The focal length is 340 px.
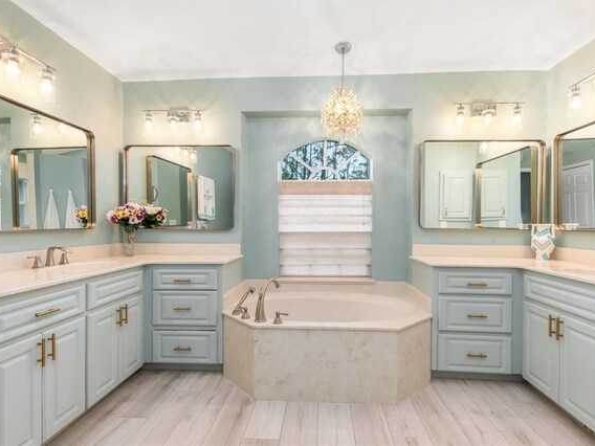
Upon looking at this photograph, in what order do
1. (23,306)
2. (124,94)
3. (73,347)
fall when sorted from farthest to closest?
(124,94) > (73,347) > (23,306)

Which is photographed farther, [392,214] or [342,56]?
[392,214]

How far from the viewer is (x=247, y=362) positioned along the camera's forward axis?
8.06ft

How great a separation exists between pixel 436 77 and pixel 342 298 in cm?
222

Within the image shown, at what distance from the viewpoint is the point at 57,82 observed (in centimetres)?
260

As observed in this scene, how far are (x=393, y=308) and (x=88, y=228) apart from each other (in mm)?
2659

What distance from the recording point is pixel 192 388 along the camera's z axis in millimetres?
2545

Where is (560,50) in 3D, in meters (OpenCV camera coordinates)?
(2.14, -1.40, 2.74)

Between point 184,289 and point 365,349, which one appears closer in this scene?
point 365,349

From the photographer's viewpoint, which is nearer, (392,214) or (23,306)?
(23,306)

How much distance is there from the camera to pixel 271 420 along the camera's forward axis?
2133 millimetres

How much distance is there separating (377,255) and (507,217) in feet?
3.99

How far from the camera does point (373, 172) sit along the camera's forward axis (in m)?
3.41

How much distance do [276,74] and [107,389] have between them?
286 centimetres

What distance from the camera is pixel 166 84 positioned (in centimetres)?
334

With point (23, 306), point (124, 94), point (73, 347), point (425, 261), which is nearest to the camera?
point (23, 306)

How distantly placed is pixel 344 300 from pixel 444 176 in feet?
4.84

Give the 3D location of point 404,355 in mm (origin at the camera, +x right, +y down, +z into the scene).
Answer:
(755, 928, 2388)

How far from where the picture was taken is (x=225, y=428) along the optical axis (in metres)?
2.05

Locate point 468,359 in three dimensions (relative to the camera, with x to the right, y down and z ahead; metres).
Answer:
(1.33, 1.06, 2.62)

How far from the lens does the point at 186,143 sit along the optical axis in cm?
333

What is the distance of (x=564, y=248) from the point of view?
282 cm

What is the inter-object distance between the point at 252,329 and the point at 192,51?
229 cm
